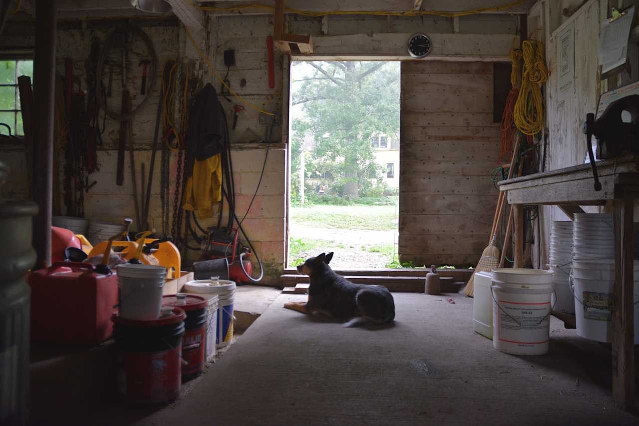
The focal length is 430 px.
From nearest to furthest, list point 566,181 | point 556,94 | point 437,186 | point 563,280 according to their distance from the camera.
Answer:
point 566,181
point 563,280
point 556,94
point 437,186

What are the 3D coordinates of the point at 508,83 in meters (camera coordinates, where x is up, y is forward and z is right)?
(1.66, 5.58, 2.42)

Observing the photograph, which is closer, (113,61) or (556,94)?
(556,94)

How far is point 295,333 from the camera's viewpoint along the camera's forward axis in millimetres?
3230

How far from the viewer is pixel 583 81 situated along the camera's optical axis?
406 cm

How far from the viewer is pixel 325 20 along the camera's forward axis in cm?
552

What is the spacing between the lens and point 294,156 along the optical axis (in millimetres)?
16484

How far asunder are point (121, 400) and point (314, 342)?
4.13 ft

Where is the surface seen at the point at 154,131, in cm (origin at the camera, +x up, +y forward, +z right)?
(105, 560, -212)

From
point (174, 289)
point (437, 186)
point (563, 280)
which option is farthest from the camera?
point (437, 186)

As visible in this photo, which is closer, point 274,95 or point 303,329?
point 303,329

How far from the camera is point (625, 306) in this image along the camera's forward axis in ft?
6.64

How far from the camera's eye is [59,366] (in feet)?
6.72

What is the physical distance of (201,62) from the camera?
218 inches

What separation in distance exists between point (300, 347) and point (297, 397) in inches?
29.6

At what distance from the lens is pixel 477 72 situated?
18.4ft

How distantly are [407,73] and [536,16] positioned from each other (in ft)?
5.39

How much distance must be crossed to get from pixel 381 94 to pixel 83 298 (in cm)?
1575

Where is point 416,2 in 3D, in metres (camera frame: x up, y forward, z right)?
(2.48, 5.12, 1.14)

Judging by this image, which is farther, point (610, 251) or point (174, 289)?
point (174, 289)

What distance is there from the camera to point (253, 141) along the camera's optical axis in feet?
18.2

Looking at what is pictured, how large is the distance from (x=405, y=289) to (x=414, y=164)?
5.39 feet

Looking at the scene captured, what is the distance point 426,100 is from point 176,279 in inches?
150
